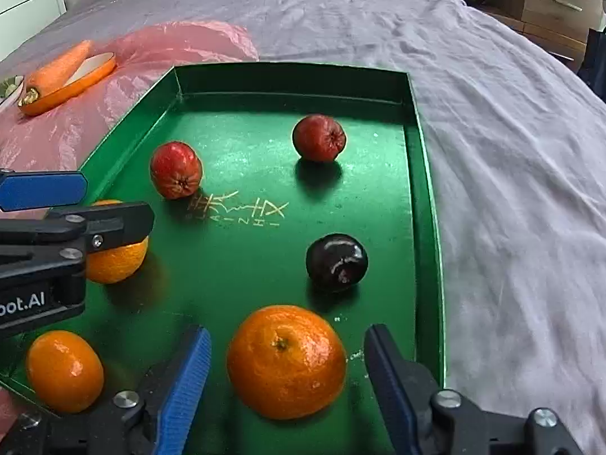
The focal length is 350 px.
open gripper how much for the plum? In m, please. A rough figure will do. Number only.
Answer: 0.03
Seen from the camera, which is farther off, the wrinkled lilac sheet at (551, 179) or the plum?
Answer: wrinkled lilac sheet
